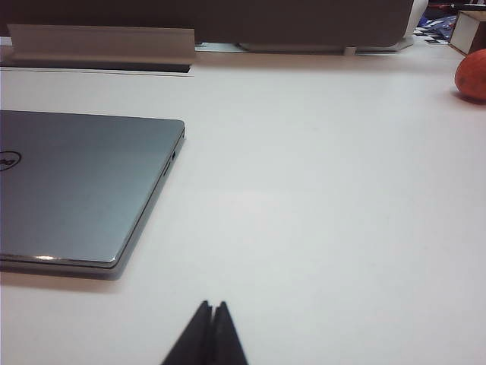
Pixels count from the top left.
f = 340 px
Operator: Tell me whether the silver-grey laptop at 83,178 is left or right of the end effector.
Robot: left
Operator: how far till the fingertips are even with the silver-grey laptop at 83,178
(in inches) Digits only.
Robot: 8.4
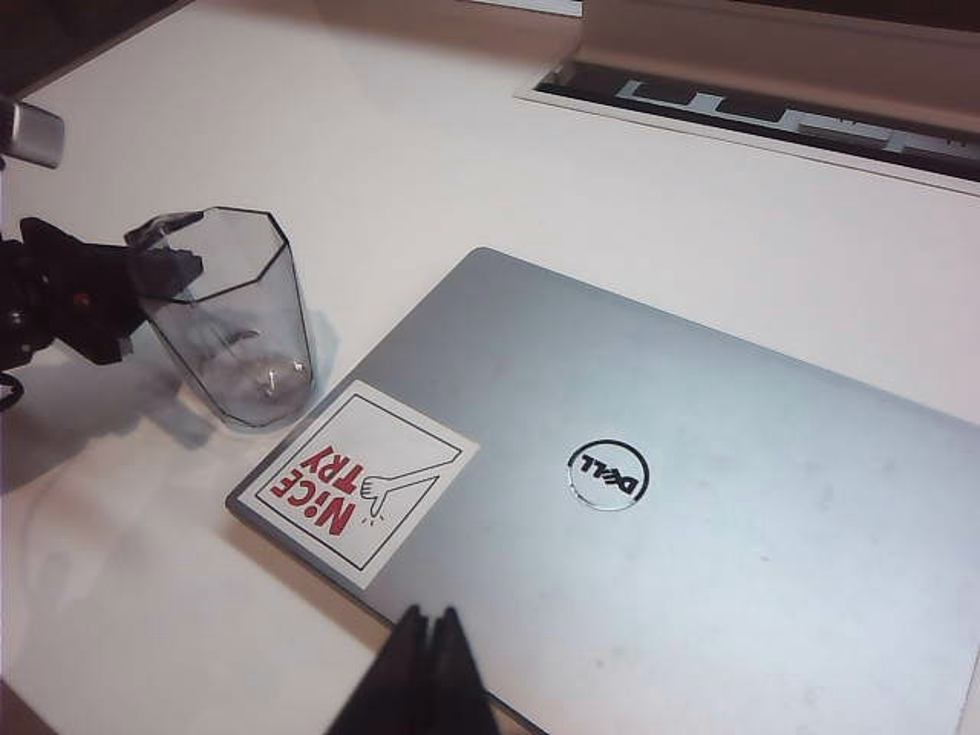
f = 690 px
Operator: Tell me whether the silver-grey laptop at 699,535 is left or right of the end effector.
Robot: right
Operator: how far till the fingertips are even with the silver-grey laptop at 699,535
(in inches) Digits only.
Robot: 6.7
